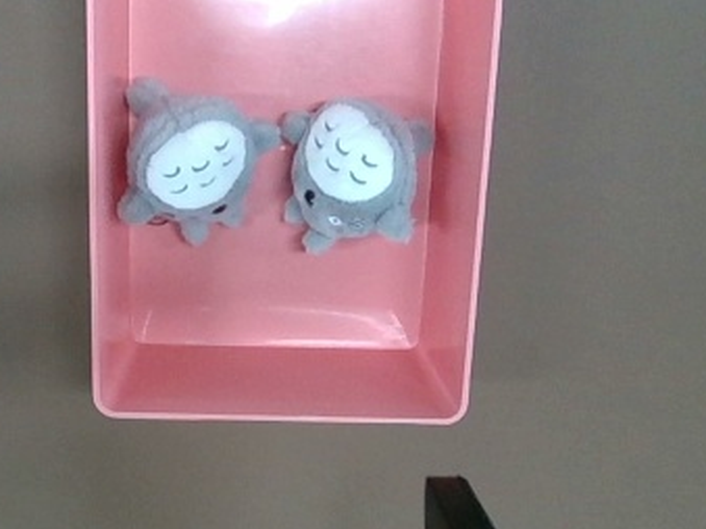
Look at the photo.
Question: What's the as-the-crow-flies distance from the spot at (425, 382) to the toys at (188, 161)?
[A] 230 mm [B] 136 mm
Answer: A

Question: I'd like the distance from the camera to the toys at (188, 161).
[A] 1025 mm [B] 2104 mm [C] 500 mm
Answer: C

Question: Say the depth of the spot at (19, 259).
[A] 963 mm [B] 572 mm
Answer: B

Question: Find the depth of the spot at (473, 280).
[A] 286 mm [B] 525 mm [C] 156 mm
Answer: B

